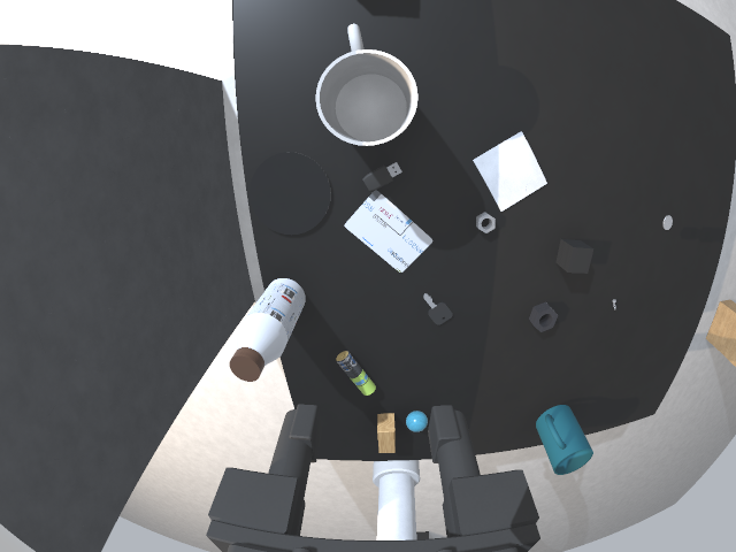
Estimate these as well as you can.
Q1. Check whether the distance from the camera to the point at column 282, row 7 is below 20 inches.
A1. Yep.

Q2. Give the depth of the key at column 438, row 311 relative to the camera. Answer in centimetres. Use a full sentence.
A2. The camera is separated from the key at column 438, row 311 by 38.5 centimetres.

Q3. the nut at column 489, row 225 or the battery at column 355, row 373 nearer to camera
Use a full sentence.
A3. Measured from the camera, the closer of the nut at column 489, row 225 and the battery at column 355, row 373 is the nut.

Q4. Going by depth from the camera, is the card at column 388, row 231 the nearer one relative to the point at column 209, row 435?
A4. Yep.

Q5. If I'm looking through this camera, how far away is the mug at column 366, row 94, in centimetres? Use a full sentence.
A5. The distance from the camera to the mug at column 366, row 94 is 28.9 centimetres.

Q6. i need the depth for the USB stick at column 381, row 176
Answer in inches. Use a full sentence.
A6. The USB stick at column 381, row 176 lies at roughly 12.5 inches from the camera.

